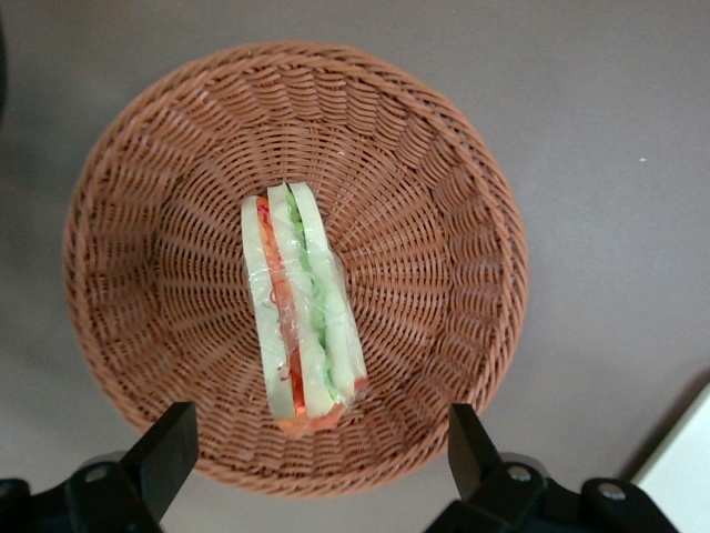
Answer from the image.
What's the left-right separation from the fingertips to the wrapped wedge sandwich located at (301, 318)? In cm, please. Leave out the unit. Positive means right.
-1.8
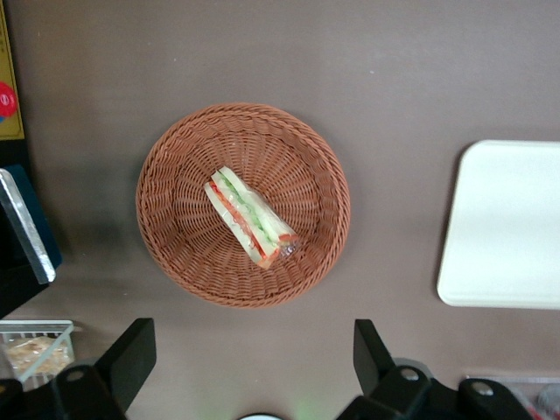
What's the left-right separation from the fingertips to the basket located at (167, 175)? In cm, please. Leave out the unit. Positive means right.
-14.8
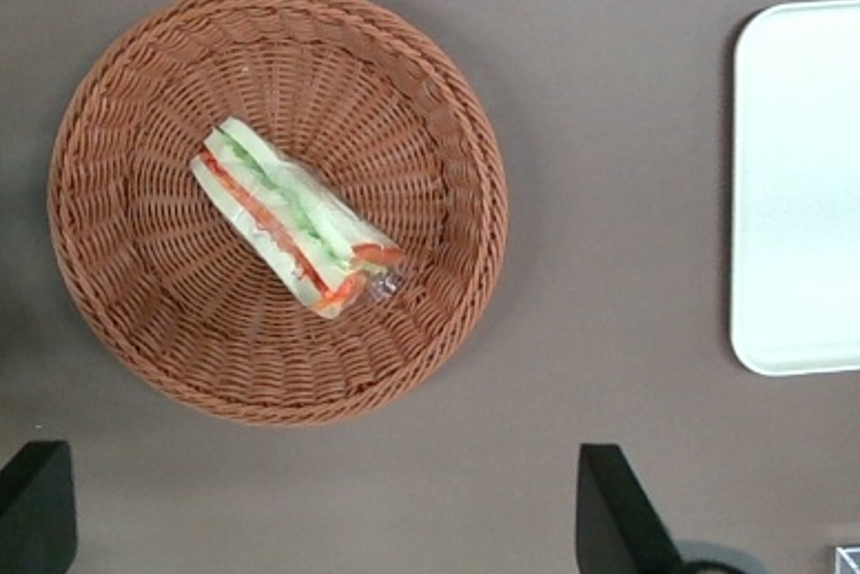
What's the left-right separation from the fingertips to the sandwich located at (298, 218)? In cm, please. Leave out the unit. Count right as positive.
-4.4
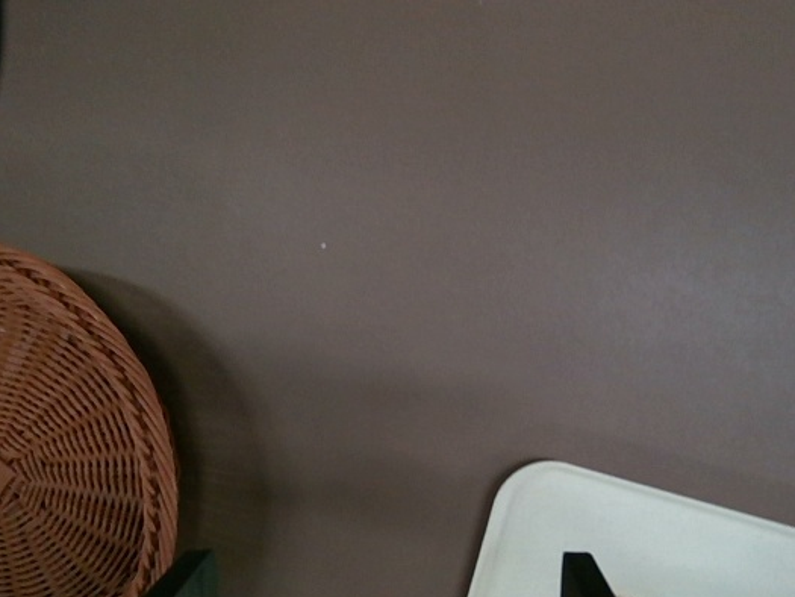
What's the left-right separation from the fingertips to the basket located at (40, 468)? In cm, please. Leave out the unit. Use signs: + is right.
-23.4
